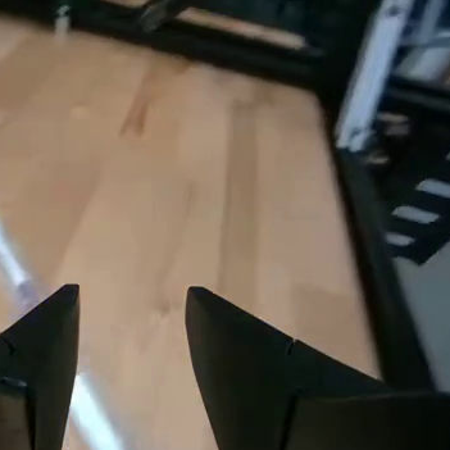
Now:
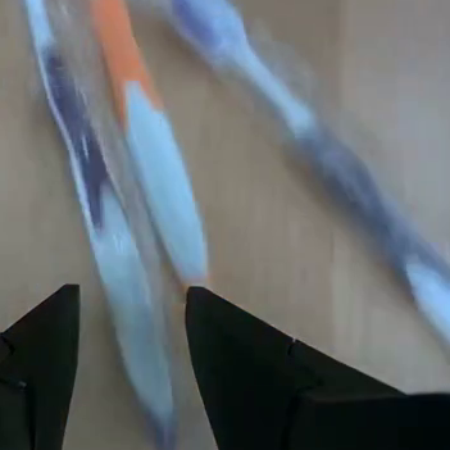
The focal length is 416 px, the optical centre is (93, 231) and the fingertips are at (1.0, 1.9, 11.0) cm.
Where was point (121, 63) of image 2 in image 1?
out of view
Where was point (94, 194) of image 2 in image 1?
out of view
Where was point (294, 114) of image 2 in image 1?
[17, 275]
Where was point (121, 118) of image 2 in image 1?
out of view
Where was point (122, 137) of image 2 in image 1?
out of view
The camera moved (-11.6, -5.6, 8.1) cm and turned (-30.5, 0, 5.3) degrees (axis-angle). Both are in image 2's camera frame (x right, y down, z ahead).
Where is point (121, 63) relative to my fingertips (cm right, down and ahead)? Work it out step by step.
In image 1: out of view, so can't triangulate
Depth by eye ~ 13.8 cm
Right of the camera = (x - centre x) * depth / focal length = (121 - 93) * 13.8 / 416 = 0.9 cm
Down from the camera = (y - centre y) * depth / focal length = (63 - 231) * 13.8 / 416 = -5.6 cm
Offset = (right, down, depth) - fingertips = (0.9, -5.6, 13.8) - (1.0, 1.9, 11.0) = (-0.1, -7.5, 2.8) cm
Between the fingers? no
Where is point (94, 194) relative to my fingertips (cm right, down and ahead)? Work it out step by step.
In image 1: out of view, so can't triangulate
Depth by eye ~ 12.6 cm
Right of the camera = (x - centre x) * depth / focal length = (94 - 93) * 12.6 / 416 = 0.0 cm
Down from the camera = (y - centre y) * depth / focal length = (194 - 231) * 12.6 / 416 = -1.1 cm
Offset = (right, down, depth) - fingertips = (0.0, -1.1, 12.6) - (1.0, 1.9, 11.0) = (-1.0, -3.0, 1.6) cm
Between the fingers? no
